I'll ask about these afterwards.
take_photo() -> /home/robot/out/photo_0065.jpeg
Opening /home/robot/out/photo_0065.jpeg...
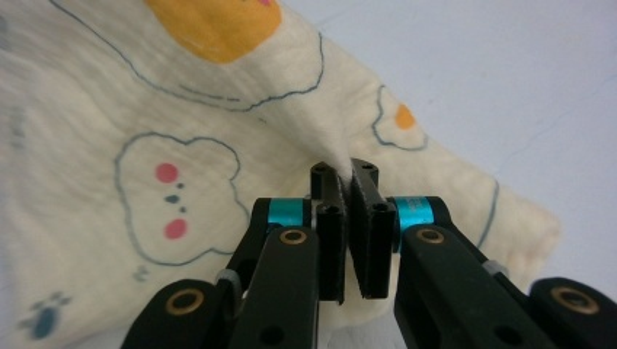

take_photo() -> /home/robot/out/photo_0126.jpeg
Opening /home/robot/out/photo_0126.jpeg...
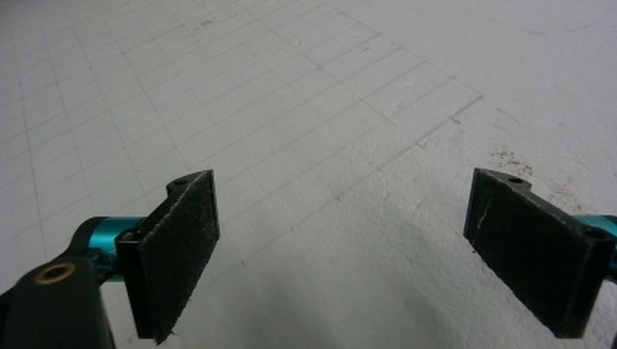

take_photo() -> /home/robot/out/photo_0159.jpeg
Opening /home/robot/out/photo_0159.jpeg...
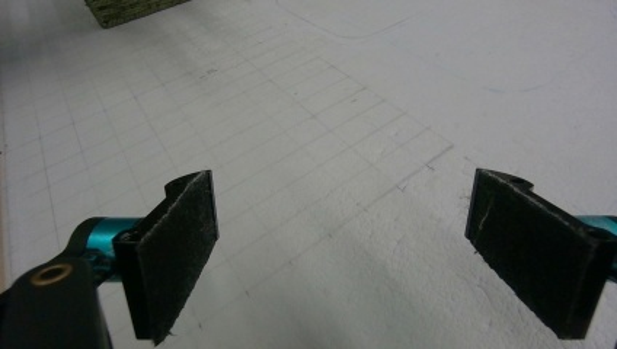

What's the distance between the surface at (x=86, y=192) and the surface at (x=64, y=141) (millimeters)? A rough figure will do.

Straight line: 63 mm.

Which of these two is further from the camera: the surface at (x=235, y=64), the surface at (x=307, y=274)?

The surface at (x=235, y=64) is farther.

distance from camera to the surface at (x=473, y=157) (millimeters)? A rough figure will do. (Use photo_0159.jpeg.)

Depth: 181 mm.

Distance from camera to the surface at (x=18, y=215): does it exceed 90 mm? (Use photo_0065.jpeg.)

Yes.

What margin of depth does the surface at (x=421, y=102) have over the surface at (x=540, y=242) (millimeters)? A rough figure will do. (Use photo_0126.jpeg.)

95 mm.

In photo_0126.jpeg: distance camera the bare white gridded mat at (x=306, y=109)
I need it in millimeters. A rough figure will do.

171 mm or so.

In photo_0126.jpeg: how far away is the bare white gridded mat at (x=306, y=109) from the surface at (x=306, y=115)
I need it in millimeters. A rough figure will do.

It's about 4 mm.

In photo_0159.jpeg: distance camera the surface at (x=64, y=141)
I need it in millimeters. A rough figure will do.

227 mm or so.

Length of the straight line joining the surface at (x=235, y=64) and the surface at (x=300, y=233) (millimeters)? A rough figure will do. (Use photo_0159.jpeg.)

About 176 mm apart.

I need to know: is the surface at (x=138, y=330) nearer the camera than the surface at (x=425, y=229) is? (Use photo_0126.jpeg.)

Yes.

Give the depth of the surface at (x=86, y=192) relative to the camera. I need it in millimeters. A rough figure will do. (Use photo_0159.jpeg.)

The surface at (x=86, y=192) sits about 193 mm away.

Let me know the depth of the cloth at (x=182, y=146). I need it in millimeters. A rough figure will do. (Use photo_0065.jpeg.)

Estimated at 143 mm.

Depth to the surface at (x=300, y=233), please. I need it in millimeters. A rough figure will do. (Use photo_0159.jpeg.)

The surface at (x=300, y=233) sits about 161 mm away.

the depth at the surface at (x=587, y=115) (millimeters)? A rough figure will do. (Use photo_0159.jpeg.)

The camera is 194 mm from the surface at (x=587, y=115).

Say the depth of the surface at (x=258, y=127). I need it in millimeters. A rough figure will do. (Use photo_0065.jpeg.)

The surface at (x=258, y=127) sits about 137 mm away.

